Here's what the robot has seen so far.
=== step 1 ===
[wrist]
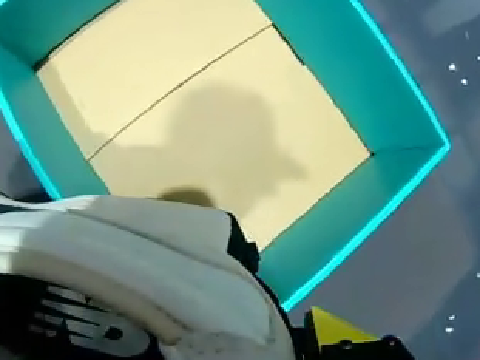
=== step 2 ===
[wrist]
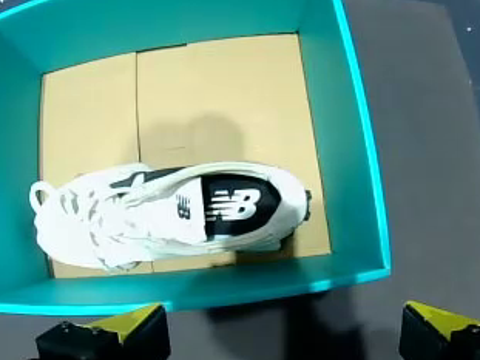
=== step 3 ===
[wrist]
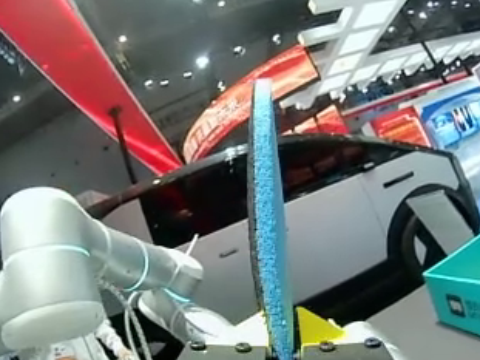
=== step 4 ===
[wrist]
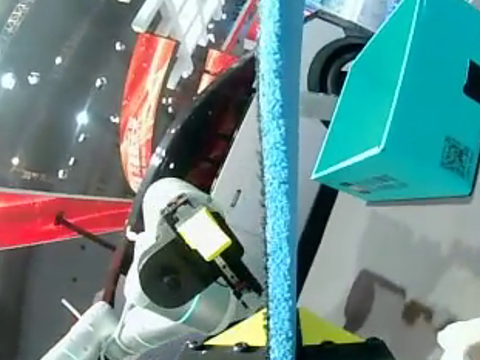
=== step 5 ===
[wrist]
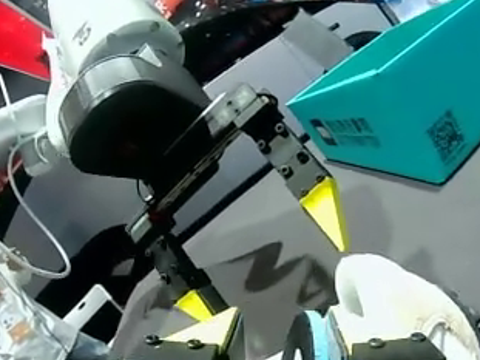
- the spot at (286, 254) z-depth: 440 mm
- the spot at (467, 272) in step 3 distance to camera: 660 mm
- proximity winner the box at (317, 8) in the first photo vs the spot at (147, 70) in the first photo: The box at (317, 8) in the first photo
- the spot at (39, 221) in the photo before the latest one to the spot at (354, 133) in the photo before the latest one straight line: 6678 mm
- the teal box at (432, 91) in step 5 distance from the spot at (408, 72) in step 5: 36 mm
